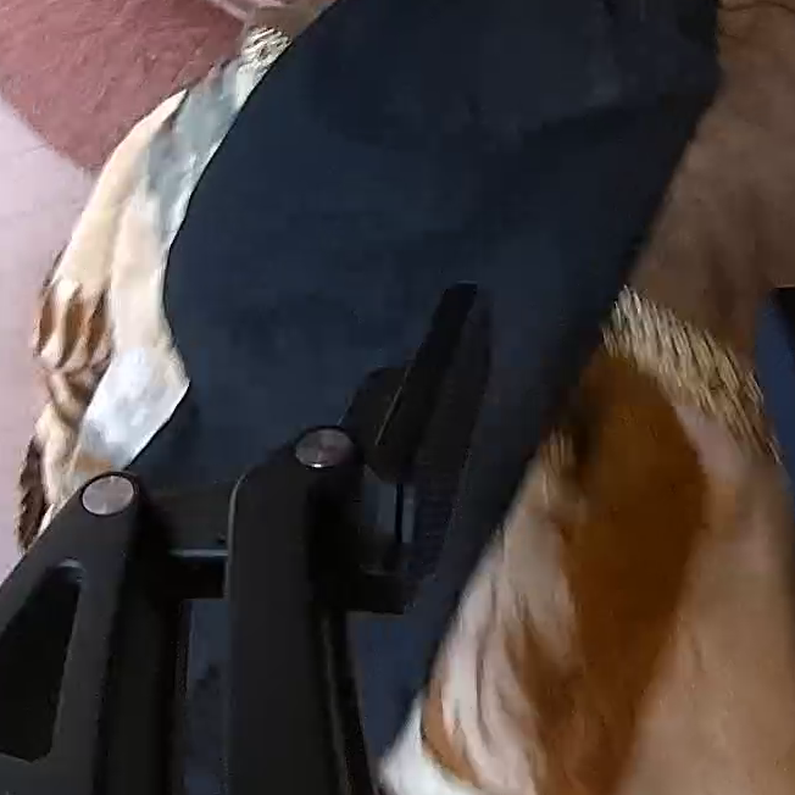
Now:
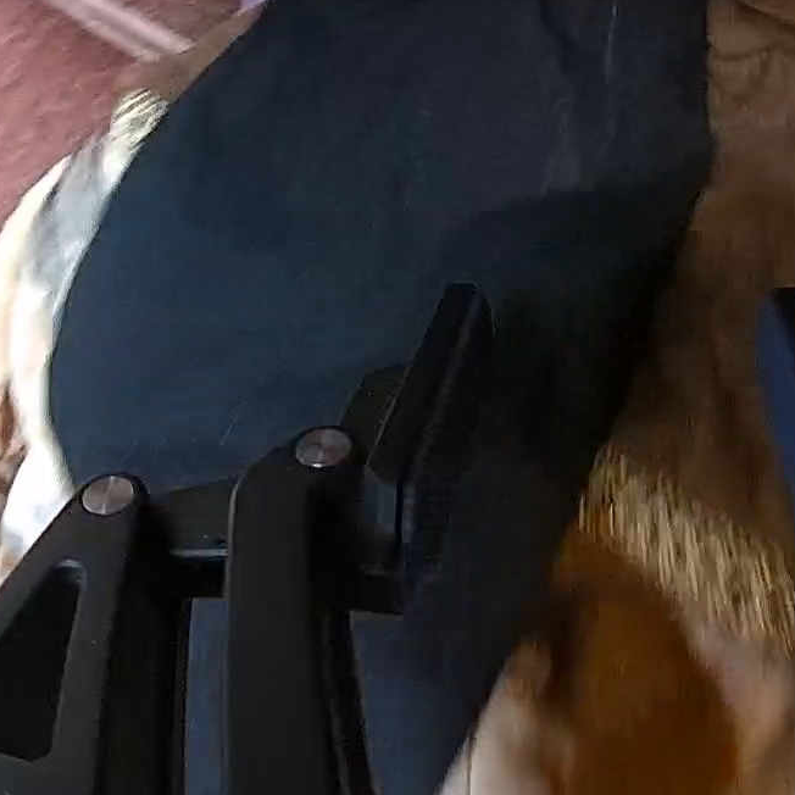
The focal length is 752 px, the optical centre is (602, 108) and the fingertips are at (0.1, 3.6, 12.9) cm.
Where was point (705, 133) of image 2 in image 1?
[712, 65]
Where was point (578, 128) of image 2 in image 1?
[616, 51]
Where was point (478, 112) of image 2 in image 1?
[536, 45]
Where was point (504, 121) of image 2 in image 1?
[555, 51]
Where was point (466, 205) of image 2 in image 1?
[521, 117]
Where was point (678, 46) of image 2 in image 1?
[694, 0]
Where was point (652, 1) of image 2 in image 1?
out of view
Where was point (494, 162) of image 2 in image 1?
[547, 81]
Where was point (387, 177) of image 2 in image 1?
[464, 97]
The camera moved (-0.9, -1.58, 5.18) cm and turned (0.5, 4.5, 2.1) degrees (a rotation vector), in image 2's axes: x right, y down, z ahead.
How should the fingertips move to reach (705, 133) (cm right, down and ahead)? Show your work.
In image 1: (712, 65)
Lens distortion: small
Corrected for the turn = (712, 65) rotated by (-0.5, -4.5, -2.1) degrees = (651, 69)
Parallax in y = 69 - 133 = -64 px
Pixels from centre = 69 - 108 = -39 px
Depth = (focal length × move down - pixels from centre × move ahead) / parallax = (752 × (-1.58) - (-39) × 5.18) / (-64) = (-1188.16 - (-202.02)) / (-64) = -986.14 / (-64) = 15.4 cm
Right of the camera = (x - centre x) × depth / focal length = (705 - 602) × 15.4 / 752 = 2.1 cm
Down from the camera = (y - centre y) × depth / focal length = (133 - 108) × 15.4 / 752 = 0.5 cm
Offset = (right, down, depth) - fingertips = (2.1, 0.5, 15.4) - (0.1, 3.6, 12.9) = (2.0, -3.1, 2.5) cm
Between the fingers? no
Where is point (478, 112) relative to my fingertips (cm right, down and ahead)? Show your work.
In image 1: (536, 45)
Lens distortion: small
Corrected for the turn = (536, 45) rotated by (-0.5, -4.5, -2.1) degrees = (474, 55)
Parallax in y = 55 - 112 = -57 px
Pixels from centre = 55 - 108 = -53 px
Depth = (focal length × move down - pixels from centre × move ahead) / parallax = (752 × (-1.58) - (-53) × 5.18) / (-57) = (-1188.16 - (-274.54)) / (-57) = -913.62 / (-57) = 16.0 cm
Right of the camera = (x - centre x) × depth / focal length = (478 - 602) × 16.0 / 752 = -2.6 cm
Down from the camera = (y - centre y) × depth / focal length = (112 - 108) × 16.0 / 752 = 0.1 cm
Offset = (right, down, depth) - fingertips = (-2.6, 0.1, 16.0) - (0.1, 3.6, 12.9) = (-2.7, -3.5, 3.1) cm
Between the fingers? no
